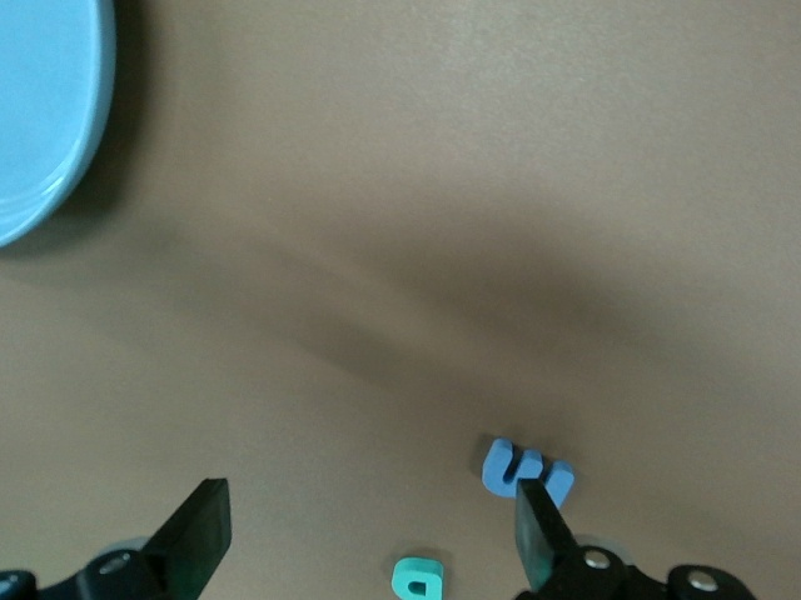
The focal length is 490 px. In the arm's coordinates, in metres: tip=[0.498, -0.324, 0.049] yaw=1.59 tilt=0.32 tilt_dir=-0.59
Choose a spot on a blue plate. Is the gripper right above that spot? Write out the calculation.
Blue plate: pixel (56, 43)
Going straight down, the gripper lands at: (404, 402)
Error right in the picture ≈ -0.134 m
Error up in the picture ≈ 0.149 m
Picture right, in the arm's axes = (cos(yaw), sin(yaw)) = (cos(1.59), sin(1.59)) = (-0.019, 1.000)
Picture up, in the arm's axes = (-sin(yaw), cos(yaw)) = (-1.000, -0.019)
Move = error right × picture right + error up × picture up = -0.134 × (-0.019, 1.000) + 0.149 × (-1.000, -0.019) = (-0.146, -0.137) m
Goal = tip + move = (0.498, -0.324) + (-0.146, -0.137) = (0.352, -0.461) m
Distance to move = √((-0.146)² + (-0.137)²) = 0.200 m
Lined up (within 0.02 m)? 0.200 ≥ 0.02, so no
